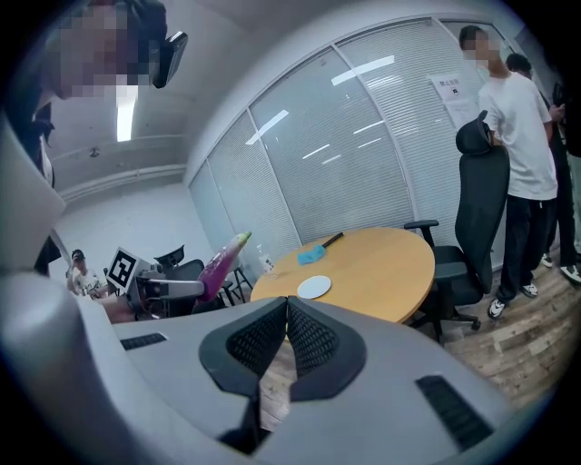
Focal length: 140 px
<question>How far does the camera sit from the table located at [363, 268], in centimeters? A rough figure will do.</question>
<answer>Around 56 centimeters.</answer>
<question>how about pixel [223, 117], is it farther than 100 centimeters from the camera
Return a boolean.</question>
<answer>true</answer>
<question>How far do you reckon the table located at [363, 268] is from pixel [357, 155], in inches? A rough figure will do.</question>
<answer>Roughly 34 inches in a straight line.</answer>
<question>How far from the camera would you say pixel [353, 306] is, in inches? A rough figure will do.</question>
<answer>I'd say 15 inches.</answer>
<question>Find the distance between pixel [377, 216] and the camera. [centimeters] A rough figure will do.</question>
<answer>100 centimeters, roughly.</answer>
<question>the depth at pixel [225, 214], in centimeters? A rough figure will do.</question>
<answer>Depth: 202 centimeters.</answer>
